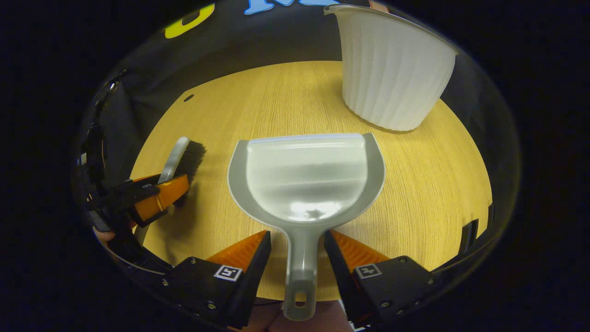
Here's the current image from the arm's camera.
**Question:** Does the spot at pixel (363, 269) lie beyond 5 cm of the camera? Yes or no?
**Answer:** Yes

